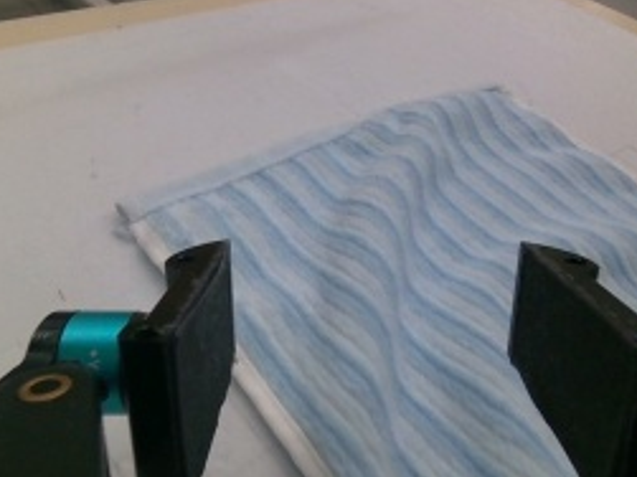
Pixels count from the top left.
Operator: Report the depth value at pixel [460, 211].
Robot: approximately 27.2 centimetres
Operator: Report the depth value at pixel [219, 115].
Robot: approximately 30.4 centimetres
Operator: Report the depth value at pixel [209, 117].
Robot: approximately 30.0 centimetres
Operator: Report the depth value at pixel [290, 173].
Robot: approximately 27.4 centimetres
